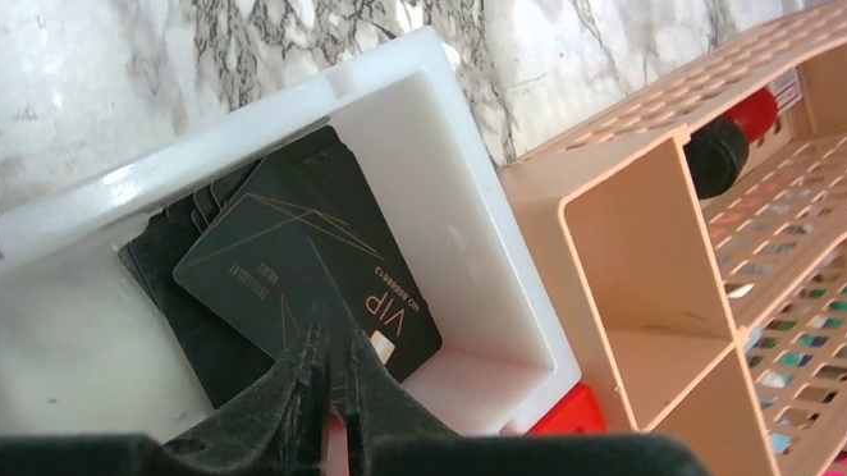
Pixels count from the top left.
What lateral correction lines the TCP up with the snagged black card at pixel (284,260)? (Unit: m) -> Roughly 0.019 m left.
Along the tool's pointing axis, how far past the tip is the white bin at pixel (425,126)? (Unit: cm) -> 5.4 cm.
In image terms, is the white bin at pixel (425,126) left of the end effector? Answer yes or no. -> no
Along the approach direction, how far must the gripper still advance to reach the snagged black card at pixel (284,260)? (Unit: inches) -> About 1.6 in, forward only.
